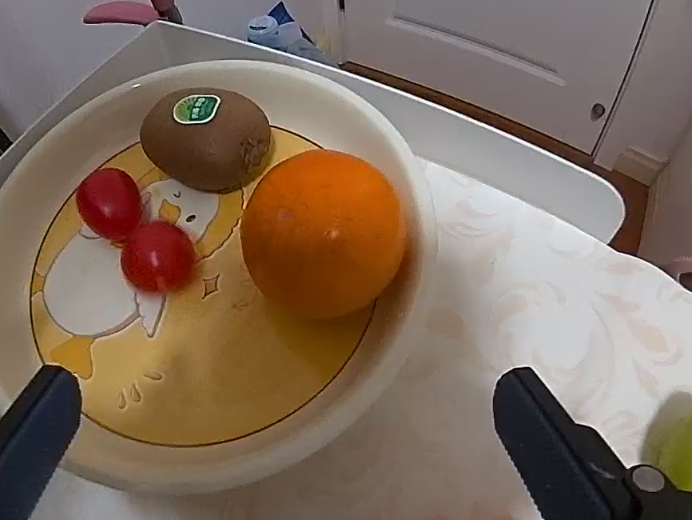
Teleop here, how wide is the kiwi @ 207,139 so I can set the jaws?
~2.4 inches

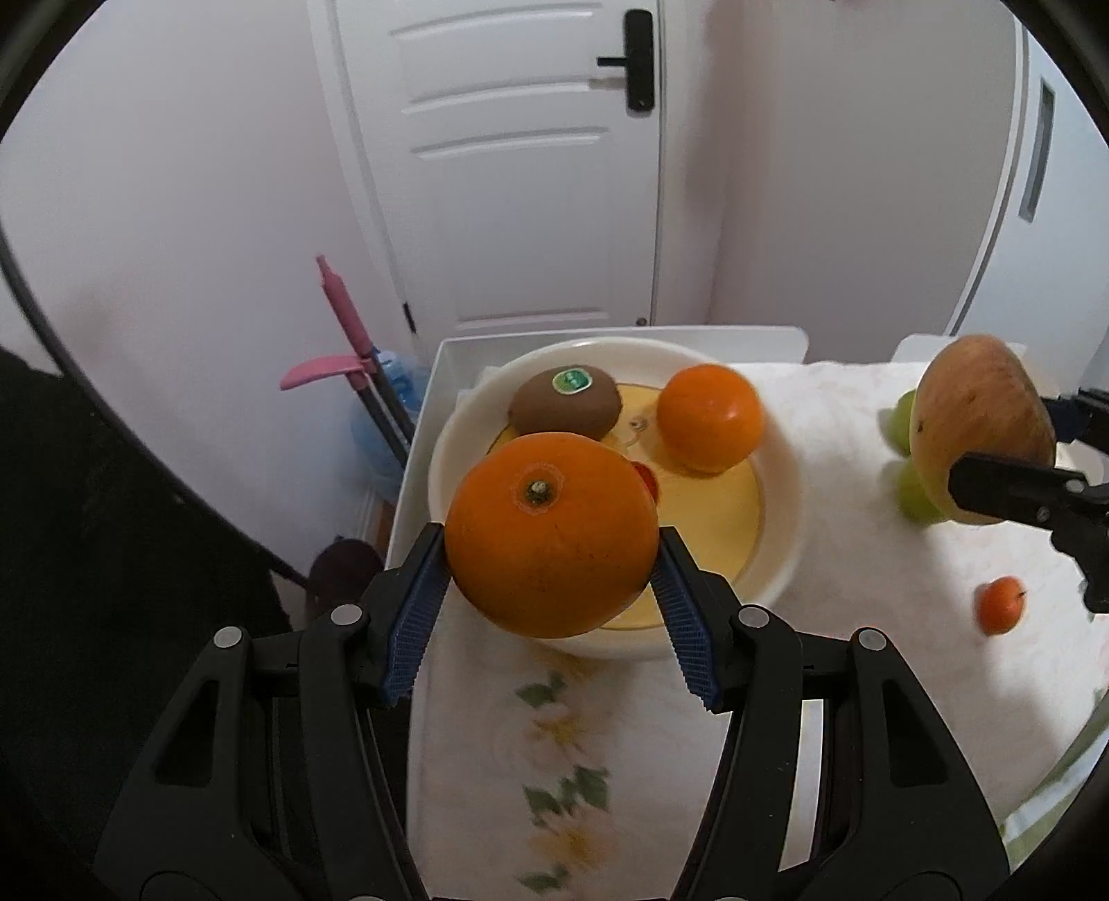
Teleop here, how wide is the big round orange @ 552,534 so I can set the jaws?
~2.0 inches

